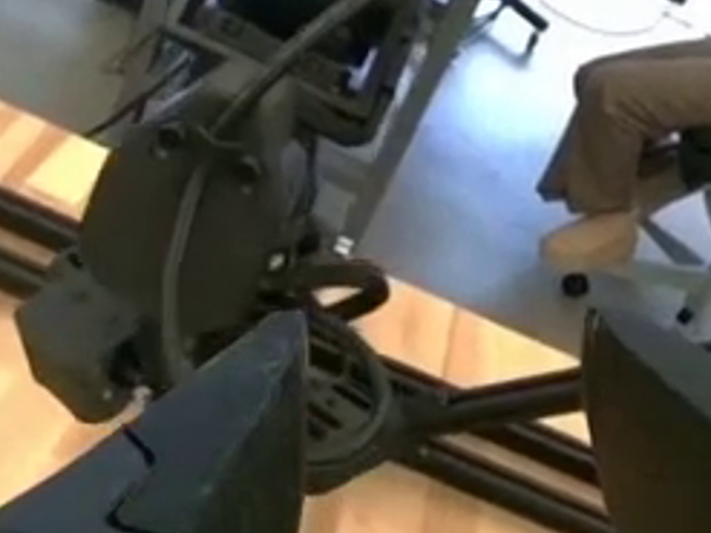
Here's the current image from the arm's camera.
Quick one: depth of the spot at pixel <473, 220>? 2.50 m.
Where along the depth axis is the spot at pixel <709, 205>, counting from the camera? 2.11 m.
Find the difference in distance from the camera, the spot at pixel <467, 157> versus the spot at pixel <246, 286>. 2.44 m.
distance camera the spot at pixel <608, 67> 2.11 m.
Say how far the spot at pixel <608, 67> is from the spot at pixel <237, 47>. 1.94 m.
